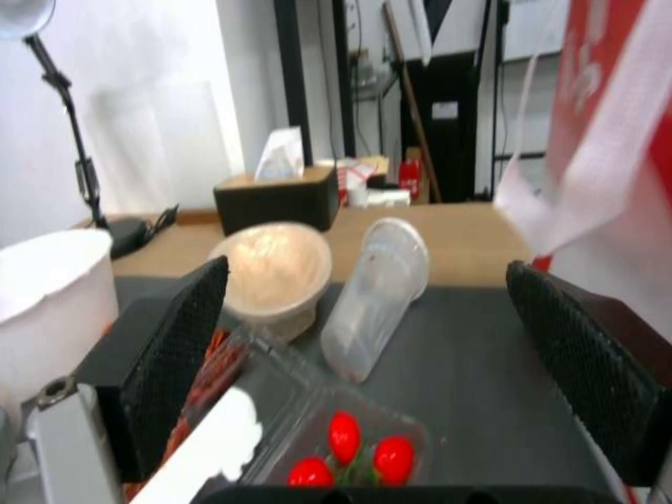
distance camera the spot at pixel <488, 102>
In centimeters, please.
Approximately 234.9 centimeters.
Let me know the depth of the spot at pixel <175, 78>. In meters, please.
About 0.726 meters from the camera.
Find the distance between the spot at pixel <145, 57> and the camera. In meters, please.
I'd estimate 0.730 meters.
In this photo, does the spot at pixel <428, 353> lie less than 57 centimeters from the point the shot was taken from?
Yes.
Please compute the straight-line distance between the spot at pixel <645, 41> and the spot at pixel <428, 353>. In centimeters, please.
It comes to 29.0 centimeters.
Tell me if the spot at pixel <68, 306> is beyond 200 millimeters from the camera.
Yes.
